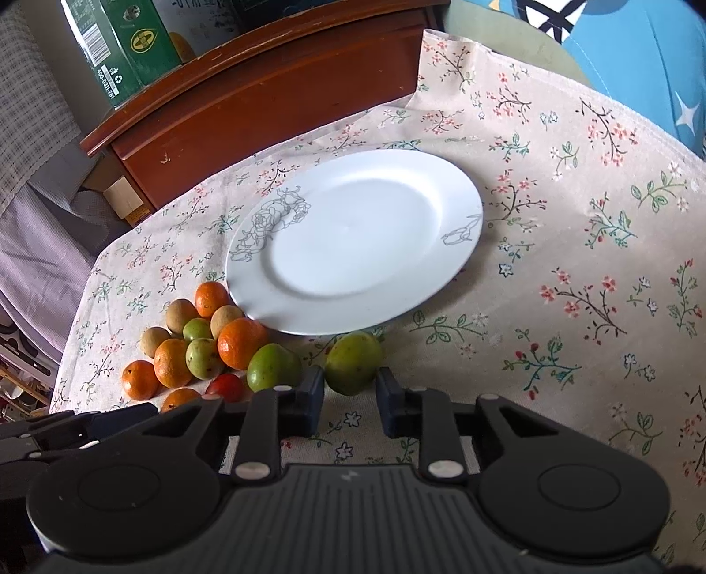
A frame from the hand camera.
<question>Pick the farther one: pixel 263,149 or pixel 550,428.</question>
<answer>Pixel 263,149 is farther.</answer>
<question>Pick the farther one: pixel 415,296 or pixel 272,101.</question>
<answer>Pixel 272,101 is farther.</answer>
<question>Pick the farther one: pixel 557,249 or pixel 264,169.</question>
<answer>Pixel 264,169 is farther.</answer>
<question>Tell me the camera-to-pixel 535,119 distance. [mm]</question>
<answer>The camera is 222 millimeters from pixel 535,119.</answer>
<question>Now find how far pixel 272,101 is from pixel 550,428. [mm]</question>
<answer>~412 millimeters</answer>
